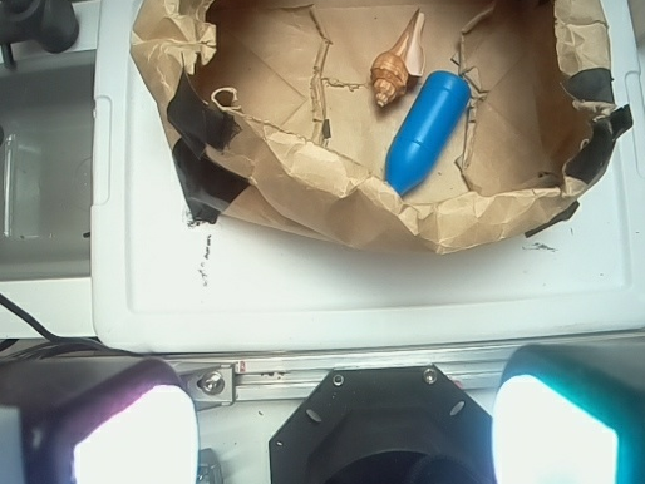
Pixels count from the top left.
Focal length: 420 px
Check whether the distance from the camera to the blue bottle at 428,129 is below 55 cm.
Yes
Using depth, how far is the blue bottle at 428,129 from pixel 231,10? (Unit: cm)
17.3
Along the viewing direction, how far away is pixel 549,126? (Unit: cm)
27.4
distance camera pixel 482,85
(Unit: cm)
28.9
What's the camera depth reading for pixel 443,64? (Unit: cm)
29.3
I need to know if pixel 492,99 is closer than 20 cm to the camera.
No
distance camera pixel 289,0
(Unit: cm)
30.0
Report the depth value at pixel 231,10. (Unit: cm)
30.2
